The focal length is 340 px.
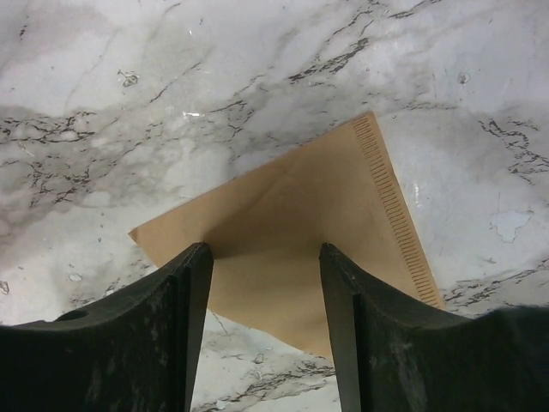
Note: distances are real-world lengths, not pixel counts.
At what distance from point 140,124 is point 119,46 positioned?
2.9cm

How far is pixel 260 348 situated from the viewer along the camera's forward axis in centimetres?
17.6

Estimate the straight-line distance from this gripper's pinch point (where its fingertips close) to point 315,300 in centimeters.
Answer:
3.7

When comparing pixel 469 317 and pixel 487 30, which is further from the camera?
pixel 469 317

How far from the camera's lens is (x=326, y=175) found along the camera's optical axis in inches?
5.44

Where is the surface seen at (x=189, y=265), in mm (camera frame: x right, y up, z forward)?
(-29, -19, 113)

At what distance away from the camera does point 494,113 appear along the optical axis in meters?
0.13

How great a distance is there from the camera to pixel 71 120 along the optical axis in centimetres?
13.7

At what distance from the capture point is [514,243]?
0.14m

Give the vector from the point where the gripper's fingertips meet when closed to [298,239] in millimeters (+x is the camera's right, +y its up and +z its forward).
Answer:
(15, 6, 0)

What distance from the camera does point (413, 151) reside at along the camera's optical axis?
0.436 ft

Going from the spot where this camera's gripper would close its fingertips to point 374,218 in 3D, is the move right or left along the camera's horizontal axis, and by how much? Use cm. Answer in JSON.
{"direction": "right", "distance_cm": 4.7}

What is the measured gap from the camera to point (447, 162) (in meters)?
0.13

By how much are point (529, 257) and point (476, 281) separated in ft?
0.08

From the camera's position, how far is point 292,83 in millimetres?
126

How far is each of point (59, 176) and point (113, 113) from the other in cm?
4.0

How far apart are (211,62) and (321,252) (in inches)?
3.49

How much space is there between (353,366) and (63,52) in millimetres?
147

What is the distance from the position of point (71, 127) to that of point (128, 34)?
45 millimetres

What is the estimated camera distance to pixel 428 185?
0.452 ft

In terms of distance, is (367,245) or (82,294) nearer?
(367,245)

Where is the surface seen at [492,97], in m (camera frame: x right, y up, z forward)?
(0.080, 0.041, 0.123)

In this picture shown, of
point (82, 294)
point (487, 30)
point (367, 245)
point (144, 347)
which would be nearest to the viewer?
point (144, 347)

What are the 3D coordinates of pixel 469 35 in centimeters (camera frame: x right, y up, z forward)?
(6.7, 6.1, 11.6)

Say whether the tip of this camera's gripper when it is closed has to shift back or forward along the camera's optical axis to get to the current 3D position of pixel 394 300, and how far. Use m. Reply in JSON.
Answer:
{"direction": "back", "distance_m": 0.067}

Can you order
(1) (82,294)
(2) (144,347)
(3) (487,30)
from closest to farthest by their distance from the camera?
(2) (144,347) < (3) (487,30) < (1) (82,294)

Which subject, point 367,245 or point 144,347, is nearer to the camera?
point 144,347
